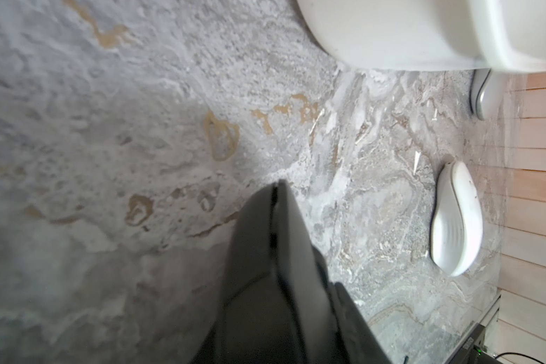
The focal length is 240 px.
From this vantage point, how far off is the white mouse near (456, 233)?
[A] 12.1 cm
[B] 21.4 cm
B
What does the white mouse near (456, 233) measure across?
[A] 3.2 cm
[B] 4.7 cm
B
